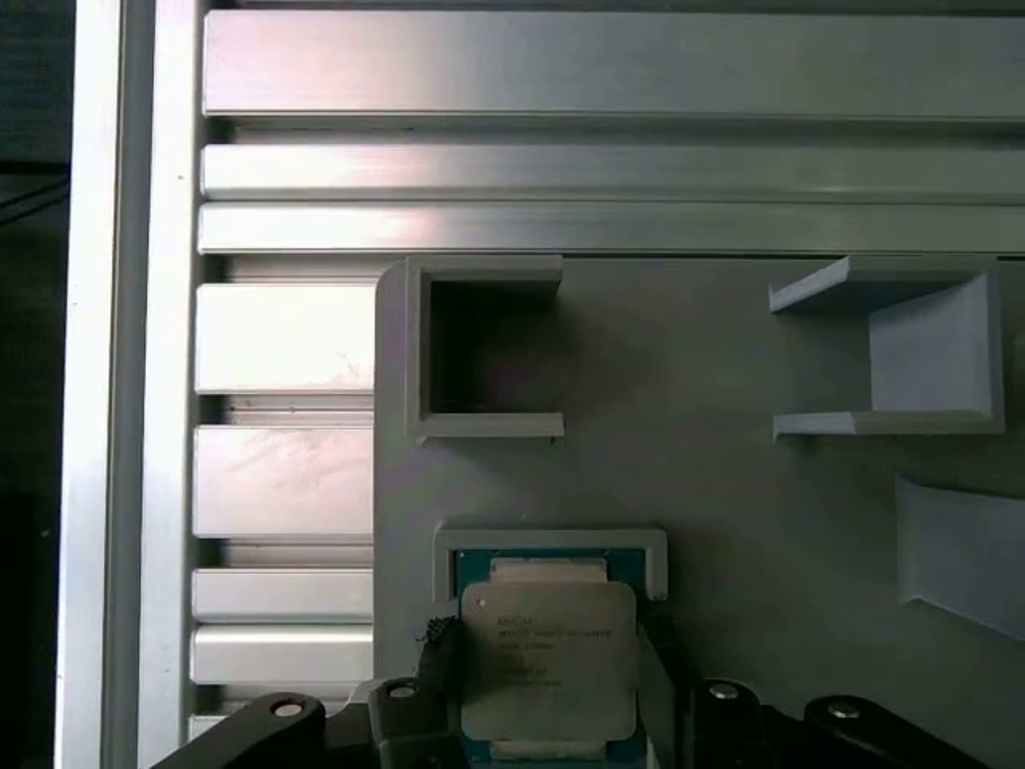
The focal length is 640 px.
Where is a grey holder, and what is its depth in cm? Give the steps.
Location: (931, 308)
Endpoints: (885, 256), (888, 432)
Apparent size = √((888 − 885)² + (432 − 256)²) = 176 px
Physical size ≈ 3.8 cm
Depth = focal length × physical size / apparent size = 640 × 3.8 / 176 = 13.8 cm
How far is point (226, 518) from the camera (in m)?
0.18
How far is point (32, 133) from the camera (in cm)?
103.9
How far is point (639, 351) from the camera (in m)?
0.17
